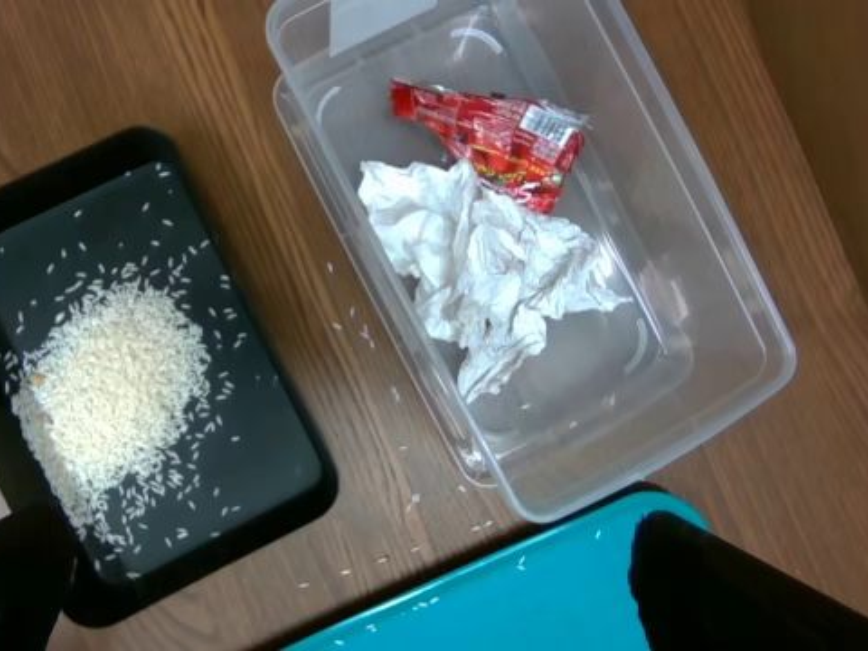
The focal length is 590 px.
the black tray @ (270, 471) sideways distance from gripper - 0.058 m to the left
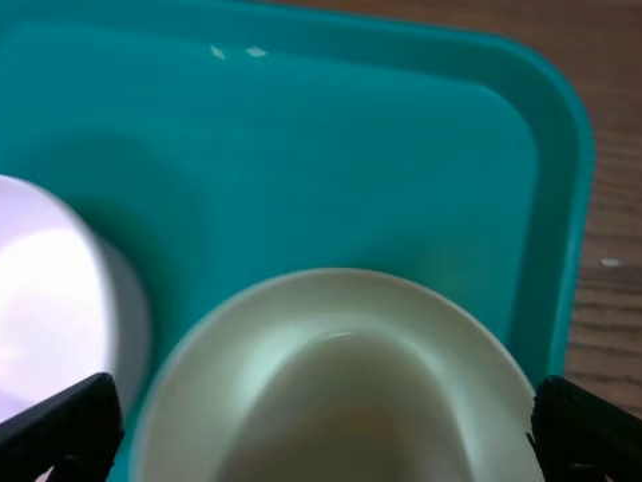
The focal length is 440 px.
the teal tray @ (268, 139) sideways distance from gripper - 0.026 m to the left
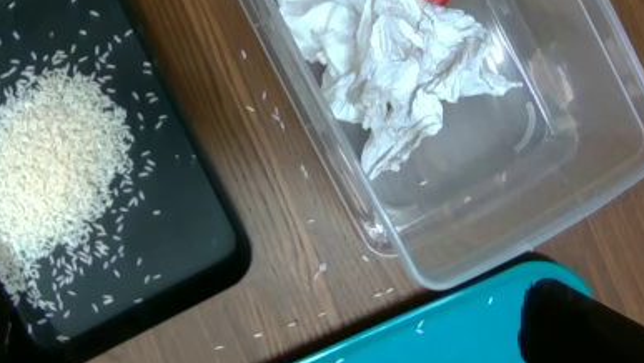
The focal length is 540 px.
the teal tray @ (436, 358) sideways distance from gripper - 0.131 m to the right
